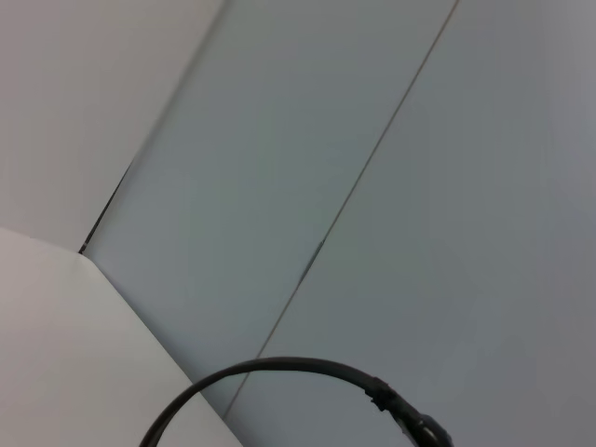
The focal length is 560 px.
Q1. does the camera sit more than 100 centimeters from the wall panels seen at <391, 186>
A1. no

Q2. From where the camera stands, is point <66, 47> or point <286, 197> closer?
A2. point <286, 197>

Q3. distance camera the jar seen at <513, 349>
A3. can't see any jar

